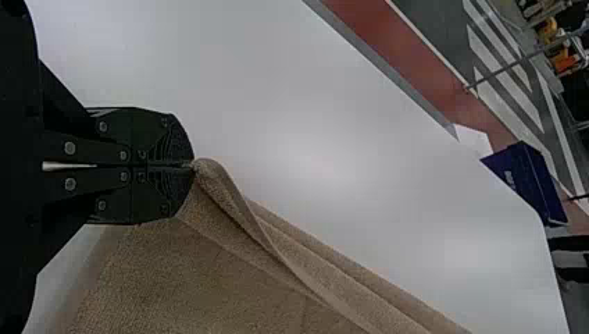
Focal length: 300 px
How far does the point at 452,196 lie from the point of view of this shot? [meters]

0.580 meters

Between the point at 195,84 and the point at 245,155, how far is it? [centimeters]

9.3 centimeters

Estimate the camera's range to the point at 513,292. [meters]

0.610 meters

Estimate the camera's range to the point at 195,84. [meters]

0.323 meters

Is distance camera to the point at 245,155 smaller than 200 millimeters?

no

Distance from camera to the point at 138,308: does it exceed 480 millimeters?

no

